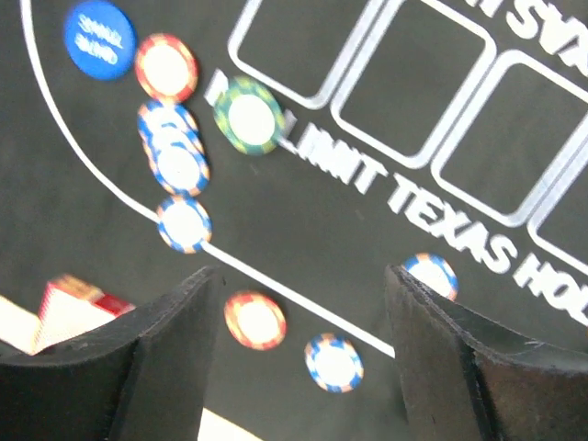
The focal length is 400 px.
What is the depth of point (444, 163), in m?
0.268
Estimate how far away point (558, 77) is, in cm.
24.9
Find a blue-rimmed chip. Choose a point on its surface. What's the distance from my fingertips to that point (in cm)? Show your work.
Where the fingertips would meet: at (300, 296), depth ~ 14.8 cm
Blue-rimmed chip: at (183, 218), depth ~ 29.0 cm
Ahead = object depth - fingertip depth = 29.0 - 14.8 = 14.2 cm
Right of the fingertips ~ -8.7 cm
Down from the fingertips ~ -3.2 cm
Distance = sqrt(ahead**2 + right**2 + down**2) = sqrt(14.2**2 + (-8.7)**2 + (-3.2)**2) = 17.0 cm
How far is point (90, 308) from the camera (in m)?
0.296
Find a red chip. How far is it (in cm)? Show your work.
Location: (167, 69)
Edge pixels: (166, 34), (166, 101)
Apparent size = 101 - 34 = 67 px
True size ~ 4.2 cm
Depth = focal length * true size / apparent size = 400 * 4.2 / 67 = 25.1 cm
